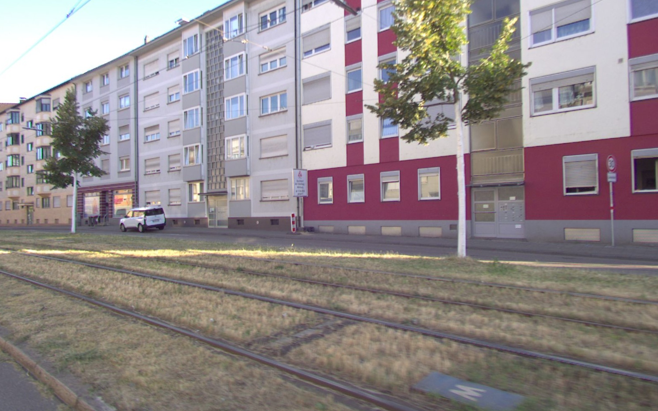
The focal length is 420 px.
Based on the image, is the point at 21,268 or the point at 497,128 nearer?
the point at 21,268

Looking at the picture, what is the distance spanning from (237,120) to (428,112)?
64.8ft

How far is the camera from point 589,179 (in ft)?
53.0

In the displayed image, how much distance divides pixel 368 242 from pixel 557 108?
30.2 ft

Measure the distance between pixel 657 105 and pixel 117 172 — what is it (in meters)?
39.3

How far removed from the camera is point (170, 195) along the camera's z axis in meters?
33.8

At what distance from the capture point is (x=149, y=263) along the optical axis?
9530 millimetres

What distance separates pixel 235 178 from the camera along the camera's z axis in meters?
28.8

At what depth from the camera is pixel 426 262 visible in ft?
32.0

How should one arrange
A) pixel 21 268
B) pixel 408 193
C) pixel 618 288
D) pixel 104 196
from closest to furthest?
1. pixel 618 288
2. pixel 21 268
3. pixel 408 193
4. pixel 104 196

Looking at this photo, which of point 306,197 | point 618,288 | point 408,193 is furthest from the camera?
point 306,197

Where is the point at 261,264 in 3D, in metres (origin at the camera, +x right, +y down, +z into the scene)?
(-1.52, 1.27, 9.20)

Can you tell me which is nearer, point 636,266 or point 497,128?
point 636,266

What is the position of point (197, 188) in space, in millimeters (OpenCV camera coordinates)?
(-10729, -1322, 33218)

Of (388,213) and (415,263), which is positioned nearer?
(415,263)

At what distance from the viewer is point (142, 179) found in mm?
36174

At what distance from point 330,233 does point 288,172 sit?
499 cm

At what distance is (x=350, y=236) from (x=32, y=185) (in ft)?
159

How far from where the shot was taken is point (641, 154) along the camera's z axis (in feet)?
49.9

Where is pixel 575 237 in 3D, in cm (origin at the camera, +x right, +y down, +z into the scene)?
(948, 120, 1643)

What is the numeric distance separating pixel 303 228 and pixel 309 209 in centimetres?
154

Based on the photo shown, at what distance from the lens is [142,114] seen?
119 feet

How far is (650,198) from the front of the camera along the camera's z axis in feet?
49.3
